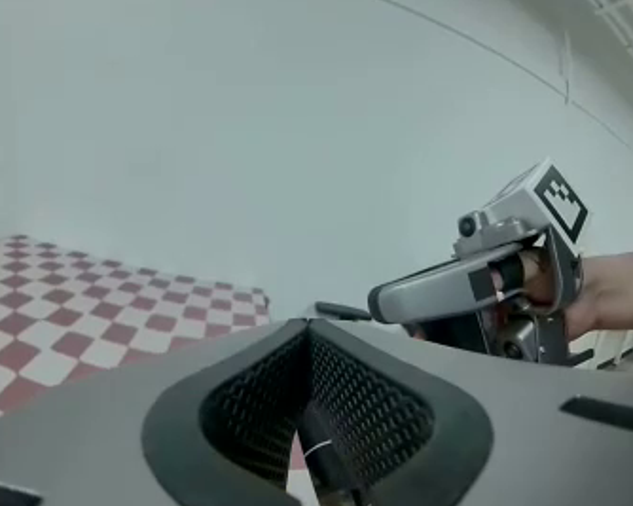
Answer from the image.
Query: Need to know the nearer one: the surface at (429,326) or the surface at (292,129).
a: the surface at (292,129)
b: the surface at (429,326)
Result: b: the surface at (429,326)
Query: I want to know how far the surface at (497,343) is from the camera.
a: 23 centimetres
b: 5 centimetres
c: 11 centimetres
Result: a: 23 centimetres
Query: whether the surface at (402,14) is farther from the viewer than the surface at (505,127)
a: No
b: Yes
Result: a: No
Query: What's the camera's distance to the surface at (302,82)?
a: 97 centimetres
b: 163 centimetres
Result: a: 97 centimetres
Query: need distance the surface at (292,129) to the surface at (505,127)
a: 114 centimetres
b: 81 centimetres
c: 161 centimetres
d: 227 centimetres
Result: a: 114 centimetres
